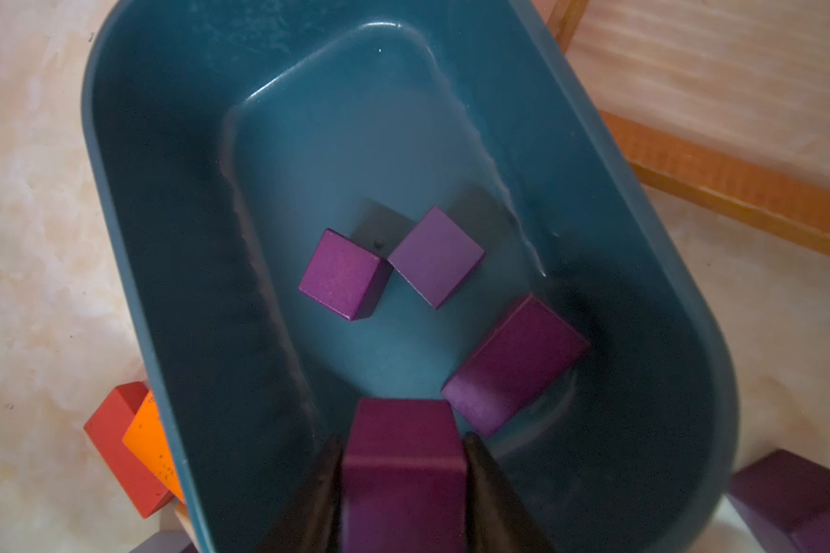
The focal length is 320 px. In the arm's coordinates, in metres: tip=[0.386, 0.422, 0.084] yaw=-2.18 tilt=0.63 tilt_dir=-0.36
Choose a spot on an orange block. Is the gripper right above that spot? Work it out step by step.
Orange block: at (143, 438)
Going straight down, the gripper lands at: (400, 453)
Gap right in the picture ≈ -0.129 m
Gap up in the picture ≈ -0.016 m, ignoring height (the point only appears above the landing spot because of the viewpoint)
Picture right, in the arm's axes = (cos(yaw), sin(yaw)) = (cos(-2.18), sin(-2.18)) = (-0.572, -0.820)
Picture up, in the arm's axes = (-sin(yaw), cos(yaw)) = (0.820, -0.572)
Move = gap right × picture right + gap up × picture up = -0.129 × (-0.572, -0.820) + (-0.016) × (0.820, -0.572) = (0.061, 0.115) m
Target = tip + move = (0.386, 0.422) + (0.061, 0.115) = (0.447, 0.537) m
Length of the move = √(0.061² + 0.115²) = 0.130 m
Lined up (within 0.02 m)? 0.130 ≥ 0.02, so no
